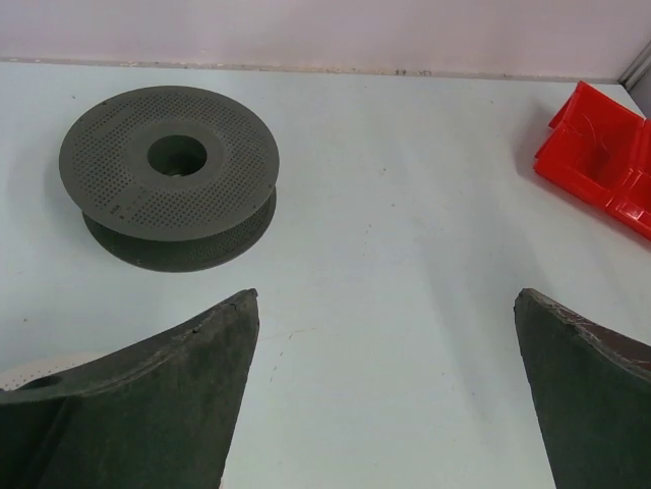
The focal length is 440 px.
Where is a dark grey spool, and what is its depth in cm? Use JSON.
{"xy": [168, 155], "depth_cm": 45.1}
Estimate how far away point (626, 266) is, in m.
0.619
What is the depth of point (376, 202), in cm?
55.9
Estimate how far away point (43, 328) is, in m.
0.384
